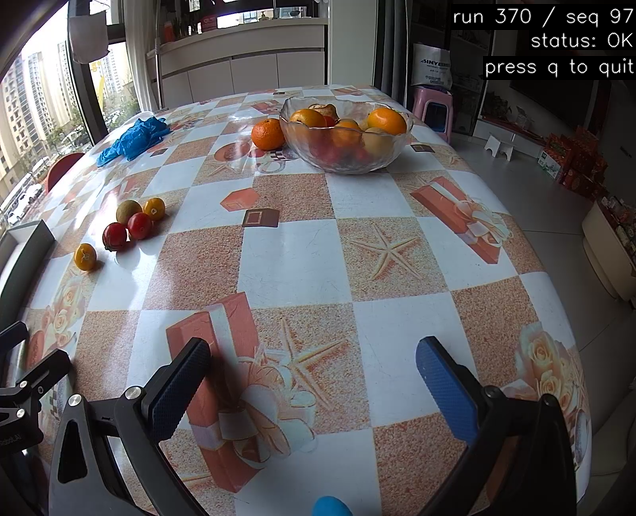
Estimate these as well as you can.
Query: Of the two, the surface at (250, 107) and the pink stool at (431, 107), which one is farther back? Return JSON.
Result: {"estimate": "pink stool at (431, 107)"}
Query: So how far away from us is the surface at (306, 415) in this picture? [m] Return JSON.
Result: {"estimate_m": 0.094}
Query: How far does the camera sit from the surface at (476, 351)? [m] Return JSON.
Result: {"estimate_m": 0.106}
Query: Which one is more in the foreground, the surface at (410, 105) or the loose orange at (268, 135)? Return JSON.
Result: {"estimate": "loose orange at (268, 135)"}
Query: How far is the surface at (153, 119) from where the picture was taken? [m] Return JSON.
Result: {"estimate_m": 0.321}
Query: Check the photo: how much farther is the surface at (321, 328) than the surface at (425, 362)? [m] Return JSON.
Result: {"estimate_m": 0.022}
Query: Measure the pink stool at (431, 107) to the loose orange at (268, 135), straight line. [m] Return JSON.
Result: {"estimate_m": 1.577}
